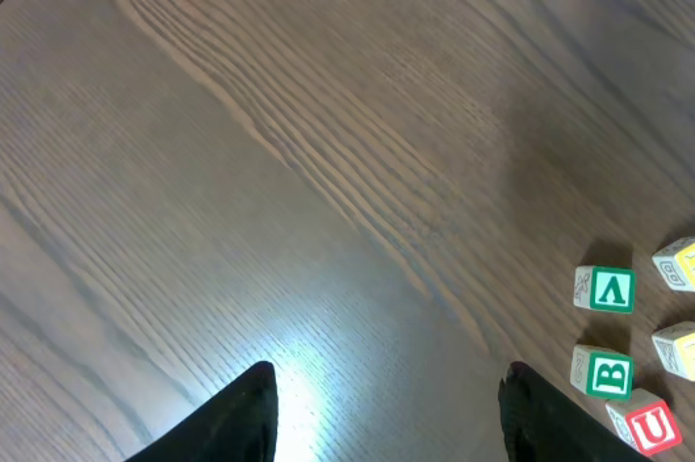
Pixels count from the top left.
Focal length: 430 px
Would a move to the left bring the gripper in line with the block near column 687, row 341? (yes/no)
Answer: no
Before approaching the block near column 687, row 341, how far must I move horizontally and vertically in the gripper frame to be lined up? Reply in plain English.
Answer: The gripper should go 0.208 m to the right and 0.120 m down.
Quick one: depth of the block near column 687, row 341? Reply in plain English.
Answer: Roughly 0.290 m from the viewpoint.
